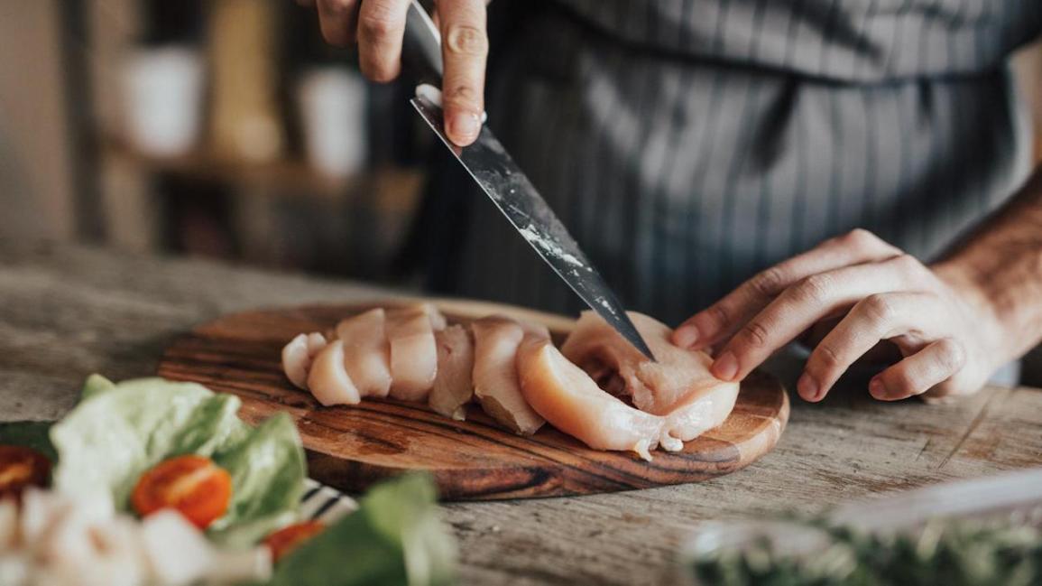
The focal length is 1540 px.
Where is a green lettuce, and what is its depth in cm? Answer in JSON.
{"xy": [173, 432], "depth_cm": 62.4}
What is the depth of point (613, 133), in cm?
101.2
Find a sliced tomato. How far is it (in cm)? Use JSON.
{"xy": [185, 489], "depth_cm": 58.8}
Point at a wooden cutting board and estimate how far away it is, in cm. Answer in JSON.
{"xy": [436, 436], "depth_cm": 73.4}
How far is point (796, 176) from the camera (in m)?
0.984
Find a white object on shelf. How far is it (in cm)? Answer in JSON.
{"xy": [162, 99], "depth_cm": 161.3}
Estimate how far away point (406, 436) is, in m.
0.733
